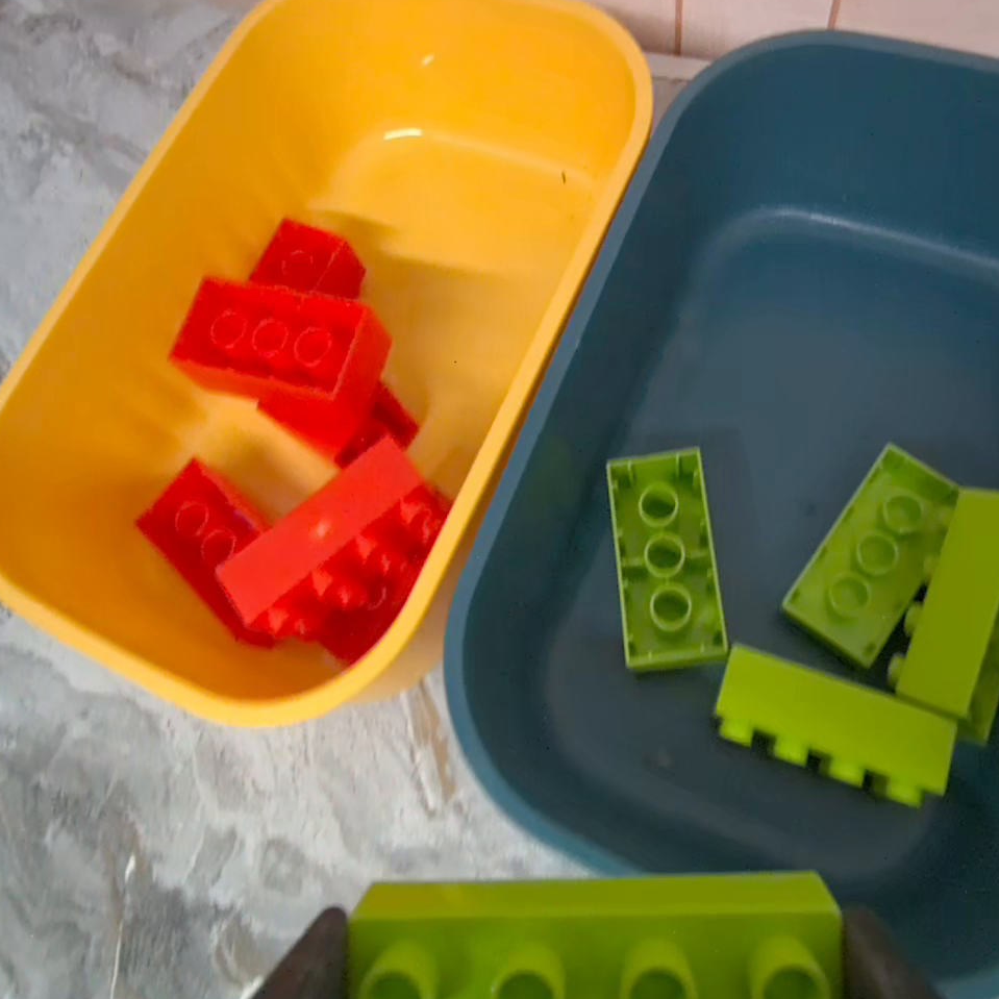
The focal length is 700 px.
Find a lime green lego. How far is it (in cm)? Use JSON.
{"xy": [666, 563], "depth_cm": 23.3}
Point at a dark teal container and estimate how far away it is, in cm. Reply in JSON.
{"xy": [923, 250], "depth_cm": 26.9}
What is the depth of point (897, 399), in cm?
25.5
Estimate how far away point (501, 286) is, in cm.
28.9
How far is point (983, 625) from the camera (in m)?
0.200
